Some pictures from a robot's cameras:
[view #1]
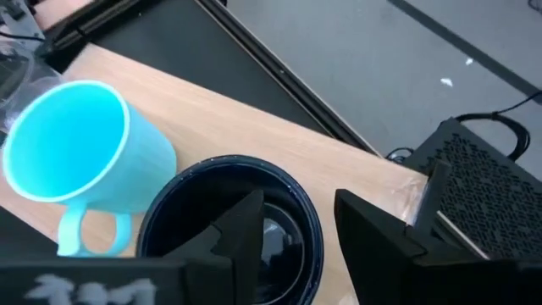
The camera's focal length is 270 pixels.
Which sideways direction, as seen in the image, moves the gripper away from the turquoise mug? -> Right
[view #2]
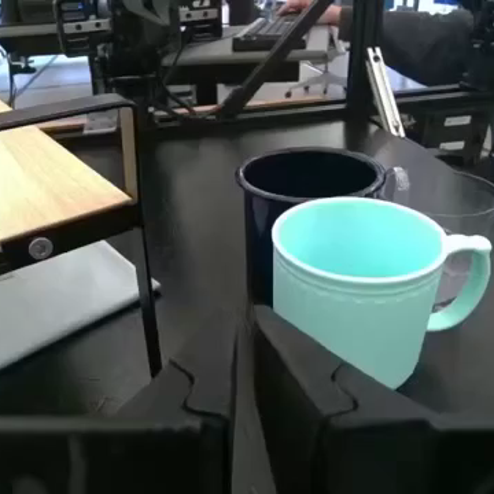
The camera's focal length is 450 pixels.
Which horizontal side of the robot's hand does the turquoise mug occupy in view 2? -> Right
